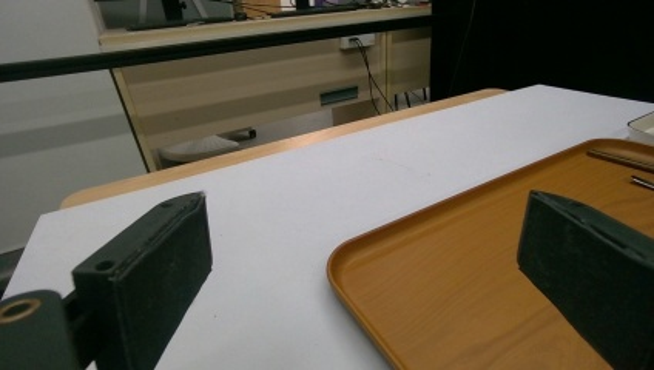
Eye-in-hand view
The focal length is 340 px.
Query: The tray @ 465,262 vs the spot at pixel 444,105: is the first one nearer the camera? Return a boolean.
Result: true
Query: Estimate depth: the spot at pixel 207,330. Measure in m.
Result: 0.203 m
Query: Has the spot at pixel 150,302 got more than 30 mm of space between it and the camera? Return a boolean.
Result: true
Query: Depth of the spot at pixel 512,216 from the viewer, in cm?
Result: 27.5 cm
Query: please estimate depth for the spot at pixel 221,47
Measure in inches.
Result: 39.3 in
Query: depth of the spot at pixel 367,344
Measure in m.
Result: 0.187 m
